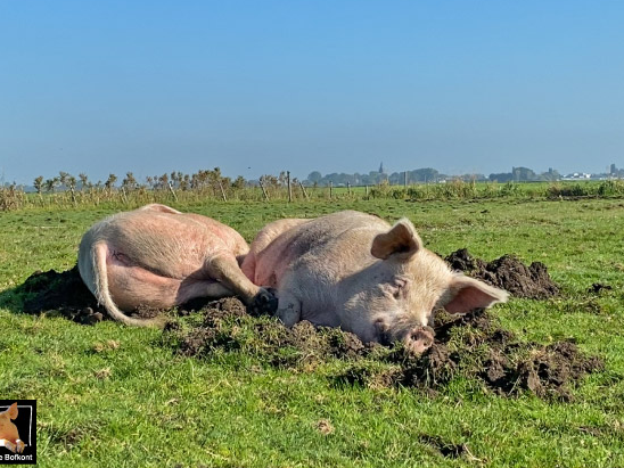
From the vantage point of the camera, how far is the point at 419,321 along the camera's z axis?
18.6 feet

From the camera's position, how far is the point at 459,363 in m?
4.75

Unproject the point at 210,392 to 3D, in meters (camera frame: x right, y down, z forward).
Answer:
(-0.69, 1.07, 4.51)

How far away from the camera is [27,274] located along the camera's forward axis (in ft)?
31.5

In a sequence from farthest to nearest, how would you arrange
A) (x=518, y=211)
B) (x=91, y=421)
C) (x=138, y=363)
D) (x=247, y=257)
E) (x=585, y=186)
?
(x=585, y=186) → (x=518, y=211) → (x=247, y=257) → (x=138, y=363) → (x=91, y=421)

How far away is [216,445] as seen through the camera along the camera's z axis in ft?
12.1

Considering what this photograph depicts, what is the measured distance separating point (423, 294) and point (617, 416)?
6.60ft

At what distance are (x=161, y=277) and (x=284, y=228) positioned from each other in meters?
1.65

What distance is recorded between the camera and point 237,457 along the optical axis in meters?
3.54

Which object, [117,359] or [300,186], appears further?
[300,186]

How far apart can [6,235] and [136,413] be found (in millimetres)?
13693

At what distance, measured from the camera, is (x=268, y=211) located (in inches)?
972

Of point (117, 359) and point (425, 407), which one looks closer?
point (425, 407)

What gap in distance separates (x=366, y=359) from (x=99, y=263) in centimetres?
315

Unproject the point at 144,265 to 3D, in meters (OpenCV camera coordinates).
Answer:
(-1.75, 0.33, 6.98)

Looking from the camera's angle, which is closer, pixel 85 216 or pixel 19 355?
pixel 19 355

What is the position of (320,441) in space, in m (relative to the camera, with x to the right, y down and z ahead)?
(0.05, 1.17, 3.78)

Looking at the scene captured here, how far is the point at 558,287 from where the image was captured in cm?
831

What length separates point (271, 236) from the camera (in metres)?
7.75

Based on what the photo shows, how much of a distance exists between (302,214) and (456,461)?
18.7 m

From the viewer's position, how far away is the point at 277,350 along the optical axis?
17.4 feet

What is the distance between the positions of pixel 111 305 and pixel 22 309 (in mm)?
1179

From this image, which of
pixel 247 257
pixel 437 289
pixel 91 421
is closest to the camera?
pixel 91 421
